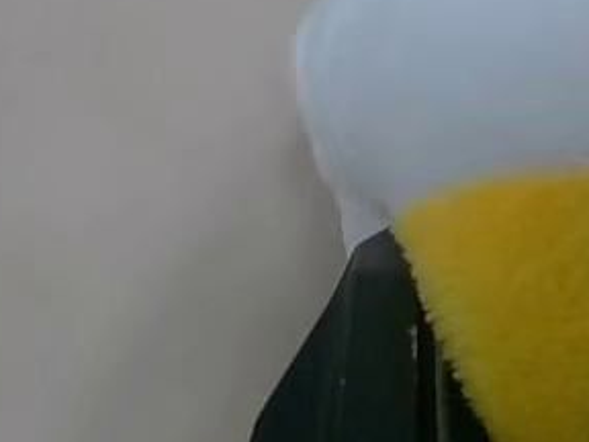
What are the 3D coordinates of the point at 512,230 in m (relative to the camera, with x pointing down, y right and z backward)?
(0.001, 0.018, -0.064)

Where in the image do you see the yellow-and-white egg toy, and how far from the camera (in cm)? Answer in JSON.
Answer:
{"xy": [518, 84], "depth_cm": 7.7}

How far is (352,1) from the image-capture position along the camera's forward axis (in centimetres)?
9.7

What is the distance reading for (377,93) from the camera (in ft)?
0.289

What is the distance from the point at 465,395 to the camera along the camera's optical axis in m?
0.062

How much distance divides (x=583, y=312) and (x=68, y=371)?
2.88 inches

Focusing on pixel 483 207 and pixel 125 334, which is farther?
pixel 125 334

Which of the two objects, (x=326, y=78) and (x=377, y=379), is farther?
(x=326, y=78)

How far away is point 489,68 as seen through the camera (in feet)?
0.259

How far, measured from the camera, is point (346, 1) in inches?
3.90

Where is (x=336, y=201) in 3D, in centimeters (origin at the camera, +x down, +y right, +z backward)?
(-0.3, 0.6, -10.6)

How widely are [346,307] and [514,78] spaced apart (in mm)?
29

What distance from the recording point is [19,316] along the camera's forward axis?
115mm

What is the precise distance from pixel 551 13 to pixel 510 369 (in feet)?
0.139

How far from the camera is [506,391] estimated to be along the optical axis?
2.39 inches

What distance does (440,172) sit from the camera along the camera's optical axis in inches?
2.82
